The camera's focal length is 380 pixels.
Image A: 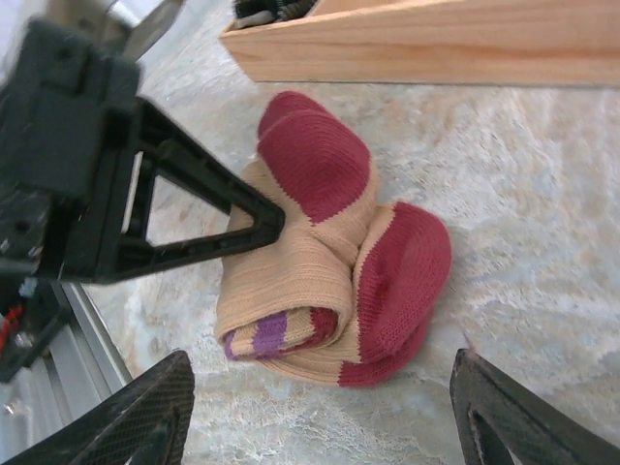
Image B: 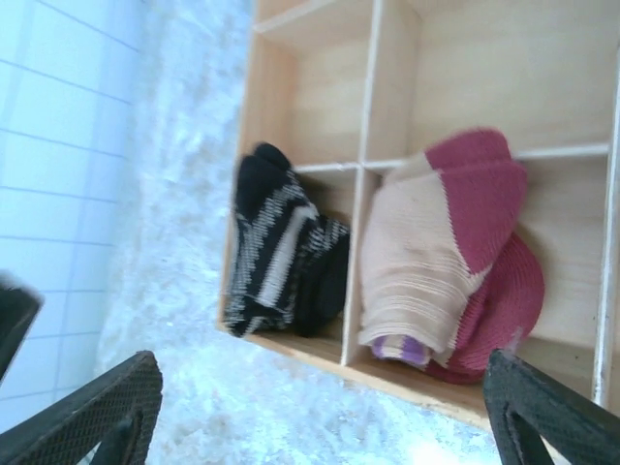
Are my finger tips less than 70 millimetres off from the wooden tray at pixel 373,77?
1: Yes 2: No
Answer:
2
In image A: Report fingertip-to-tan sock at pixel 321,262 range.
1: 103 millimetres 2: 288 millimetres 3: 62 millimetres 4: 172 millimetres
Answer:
3
